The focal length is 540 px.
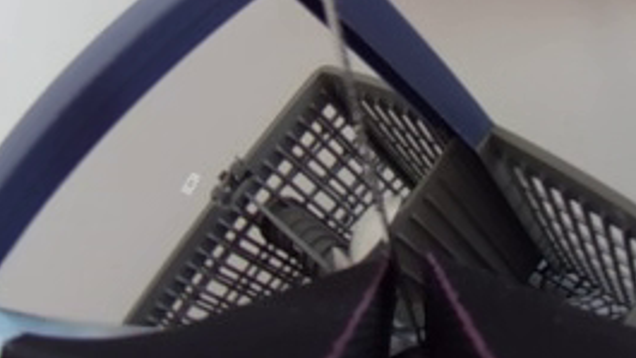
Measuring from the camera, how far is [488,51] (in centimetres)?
32.1

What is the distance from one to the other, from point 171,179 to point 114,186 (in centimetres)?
9.1

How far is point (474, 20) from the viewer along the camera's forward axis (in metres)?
0.341

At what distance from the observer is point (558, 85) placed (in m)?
0.280

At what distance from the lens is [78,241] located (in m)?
0.495

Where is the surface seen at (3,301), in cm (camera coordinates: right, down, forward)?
(-36.3, 14.5, 53.9)

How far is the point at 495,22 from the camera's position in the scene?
32.9 centimetres

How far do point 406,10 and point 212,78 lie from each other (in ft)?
0.644

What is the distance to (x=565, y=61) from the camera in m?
0.285

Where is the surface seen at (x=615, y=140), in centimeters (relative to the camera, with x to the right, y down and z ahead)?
(15.0, -1.7, 24.6)

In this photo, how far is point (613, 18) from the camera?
278 mm

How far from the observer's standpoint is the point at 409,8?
1.257 feet

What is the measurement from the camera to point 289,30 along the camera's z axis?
0.458 metres

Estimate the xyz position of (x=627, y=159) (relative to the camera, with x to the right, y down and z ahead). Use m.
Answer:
(0.151, -0.007, 0.237)
